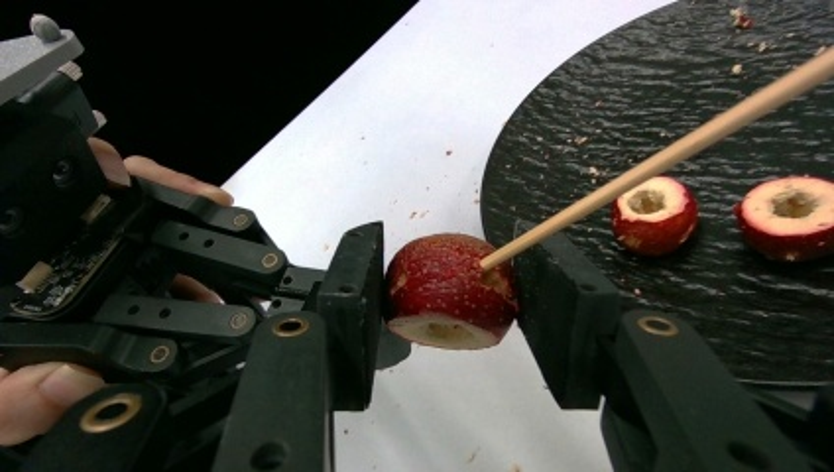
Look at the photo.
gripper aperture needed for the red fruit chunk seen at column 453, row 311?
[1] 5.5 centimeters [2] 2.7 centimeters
2
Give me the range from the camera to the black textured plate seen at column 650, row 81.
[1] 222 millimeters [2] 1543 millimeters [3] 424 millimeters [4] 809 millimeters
1
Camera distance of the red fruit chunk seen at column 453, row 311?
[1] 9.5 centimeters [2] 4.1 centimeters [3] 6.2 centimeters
1
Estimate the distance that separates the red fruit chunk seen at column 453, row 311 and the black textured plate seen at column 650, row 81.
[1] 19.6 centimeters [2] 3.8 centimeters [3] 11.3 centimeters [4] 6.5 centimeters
1
